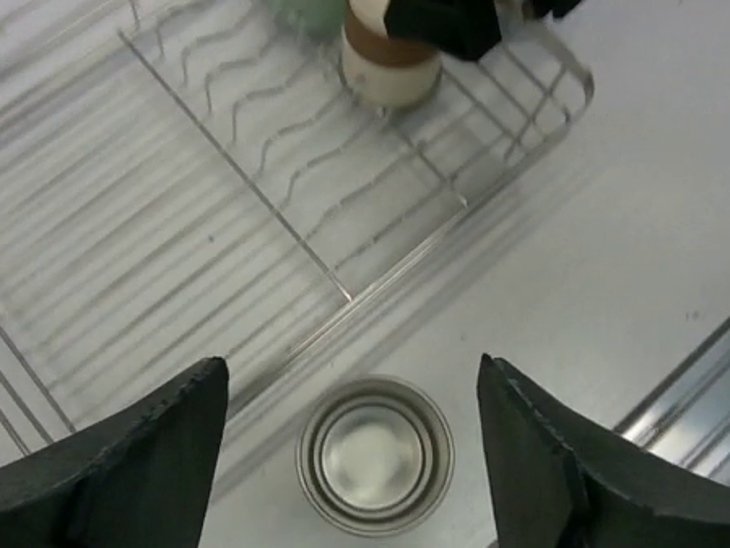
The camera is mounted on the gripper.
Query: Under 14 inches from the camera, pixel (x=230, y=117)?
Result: No
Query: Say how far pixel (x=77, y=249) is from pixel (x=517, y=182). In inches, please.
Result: About 13.0 inches
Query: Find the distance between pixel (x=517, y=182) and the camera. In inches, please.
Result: About 19.0 inches
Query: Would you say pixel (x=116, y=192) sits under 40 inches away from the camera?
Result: Yes
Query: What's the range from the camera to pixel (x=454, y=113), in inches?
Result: About 19.6 inches
